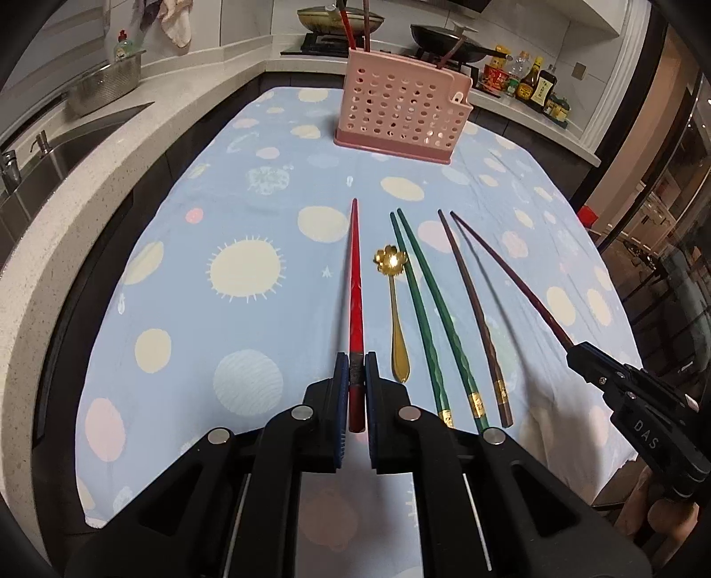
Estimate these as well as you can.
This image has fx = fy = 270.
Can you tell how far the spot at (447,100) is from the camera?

approximately 28.9 centimeters

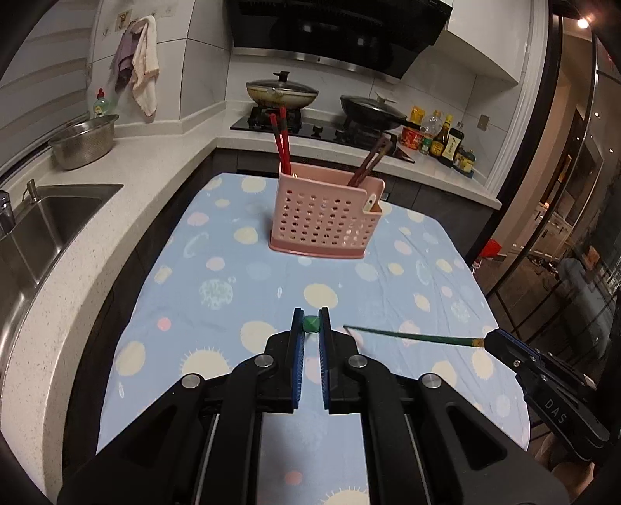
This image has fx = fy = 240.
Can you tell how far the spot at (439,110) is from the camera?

approximately 113.0 centimeters

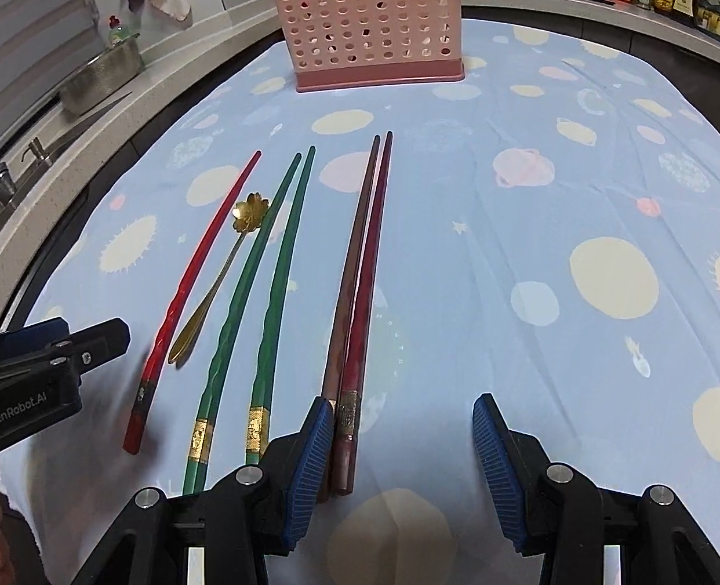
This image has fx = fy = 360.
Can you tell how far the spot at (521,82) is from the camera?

approximately 29.4 centimeters

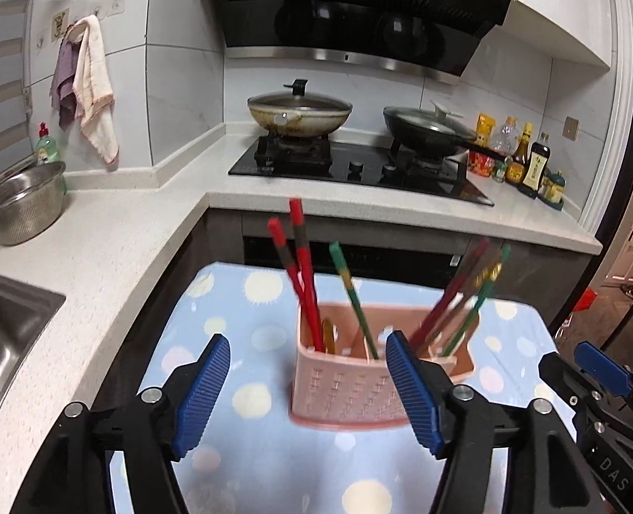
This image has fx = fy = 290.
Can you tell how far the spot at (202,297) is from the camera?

approximately 43.0 centimeters

